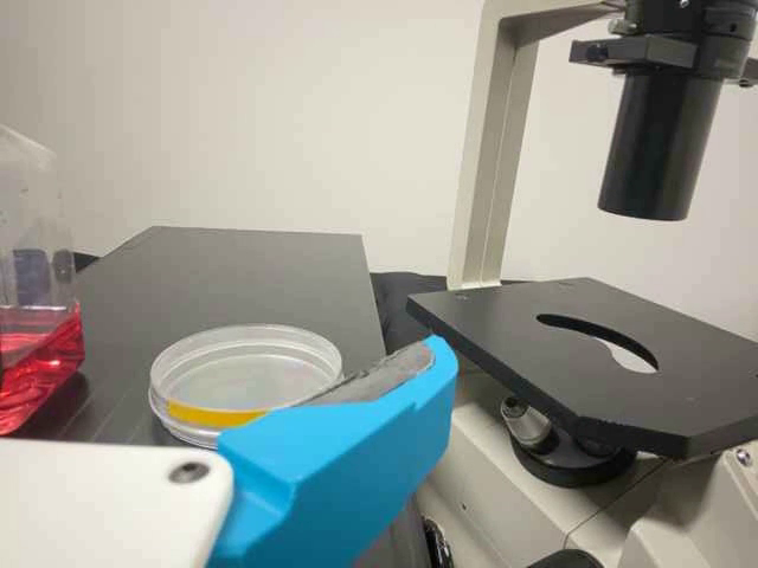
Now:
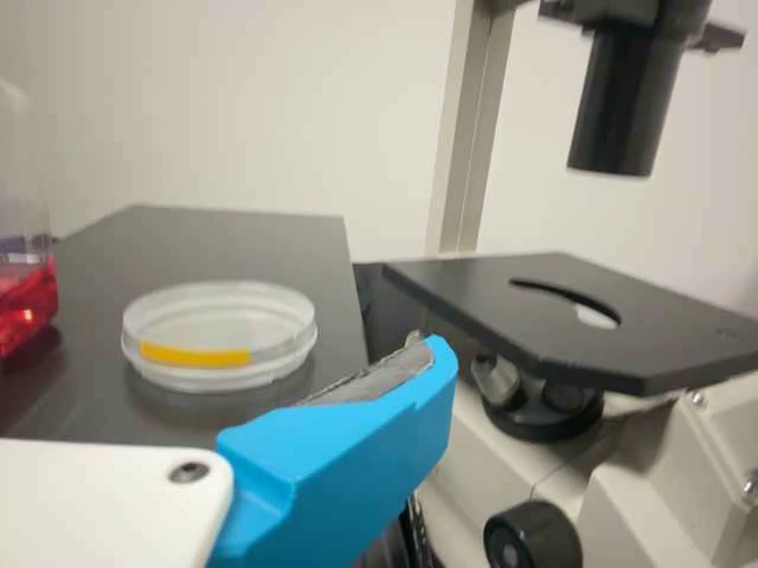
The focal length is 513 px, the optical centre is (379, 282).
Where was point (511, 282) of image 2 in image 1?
[538, 318]
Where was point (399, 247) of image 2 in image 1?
[417, 260]
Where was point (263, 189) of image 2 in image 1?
[281, 204]
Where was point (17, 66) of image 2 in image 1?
[38, 88]
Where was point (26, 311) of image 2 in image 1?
[54, 362]
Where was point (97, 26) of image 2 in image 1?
[116, 47]
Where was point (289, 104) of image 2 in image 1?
[306, 119]
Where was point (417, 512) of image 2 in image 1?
[446, 556]
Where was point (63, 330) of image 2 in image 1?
[90, 378]
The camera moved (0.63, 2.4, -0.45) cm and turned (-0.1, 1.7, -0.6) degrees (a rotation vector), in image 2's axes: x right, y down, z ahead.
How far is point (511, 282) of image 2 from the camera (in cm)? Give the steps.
In image 1: (538, 318)
Lens distortion: small
Without the rotation = (538, 318) rotated by (0.1, -1.7, 0.6) degrees = (521, 318)
Shift in y = 318 - 282 = 36 px
Pixels from centre = 318 - 282 = 36 px
Depth = (focal length * move down - pixels from centre * move ahead) / shift = (513 * 2.4 - 36 * (-0.45)) / 36 = (1231.2 - (-16.2)) / 36 = 1247.4 / 36 = 34.7 cm
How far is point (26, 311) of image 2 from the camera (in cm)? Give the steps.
In image 1: (54, 362)
Lens distortion: small
Without the rotation = (54, 362) rotated by (0.1, -1.7, 0.6) degrees = (32, 359)
Shift in y = 359 - 311 = 48 px
Pixels from centre = 359 - 282 = 77 px
Depth = (focal length * move down - pixels from centre * move ahead) / shift = (513 * 2.4 - 77 * (-0.45)) / 48 = (1231.2 - (-34.65)) / 48 = 1265.85 / 48 = 26.4 cm
